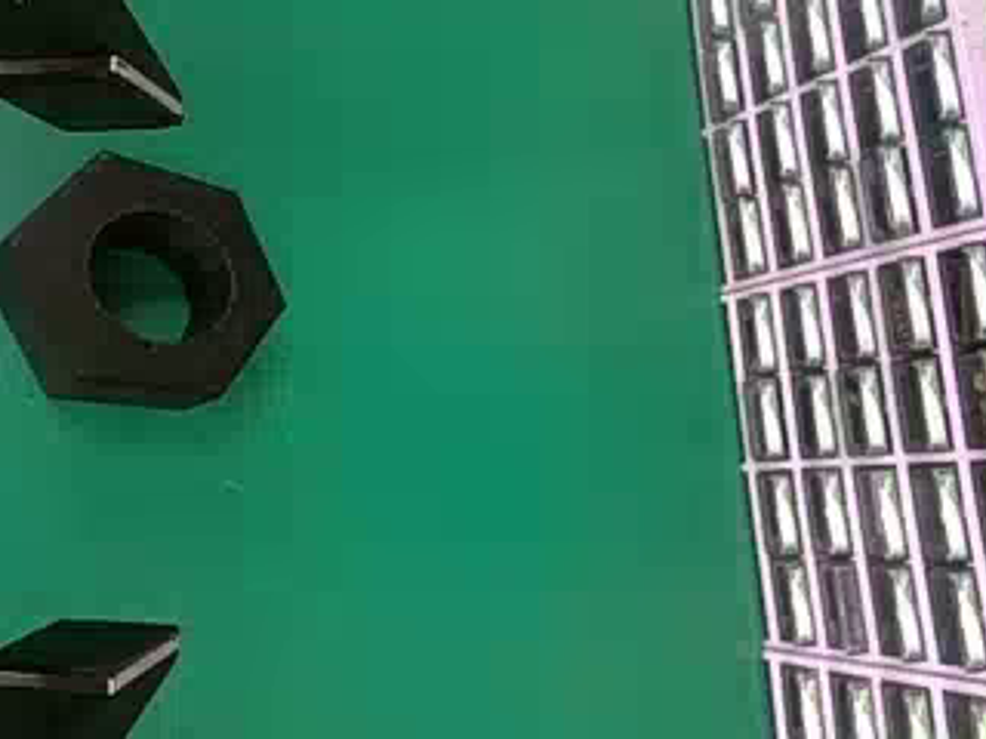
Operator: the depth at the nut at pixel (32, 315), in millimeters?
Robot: Estimated at 217 mm.
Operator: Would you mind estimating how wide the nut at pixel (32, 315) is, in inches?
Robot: My estimate is 3.5 in.
